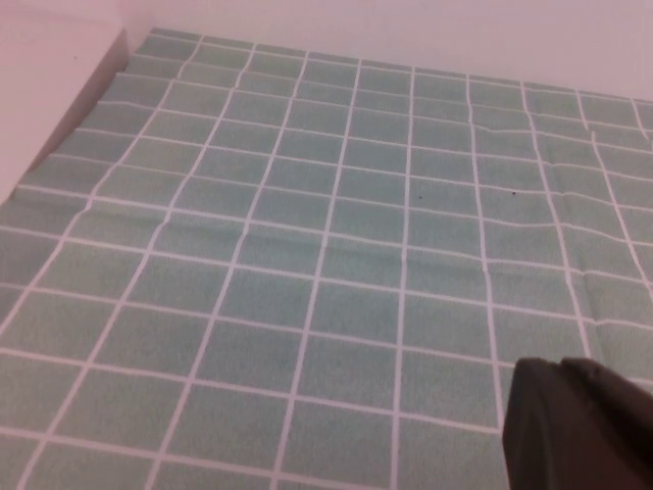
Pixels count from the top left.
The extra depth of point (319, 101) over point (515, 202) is 10 centimeters.
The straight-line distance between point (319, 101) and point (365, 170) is 12 centimeters.
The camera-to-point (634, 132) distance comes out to 54 centimeters.
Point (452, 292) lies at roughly 38 centimeters from the camera.
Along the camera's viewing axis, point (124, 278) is 37 centimeters out.
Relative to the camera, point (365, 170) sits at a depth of 48 centimeters.
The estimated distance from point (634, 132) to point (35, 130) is 49 centimeters.
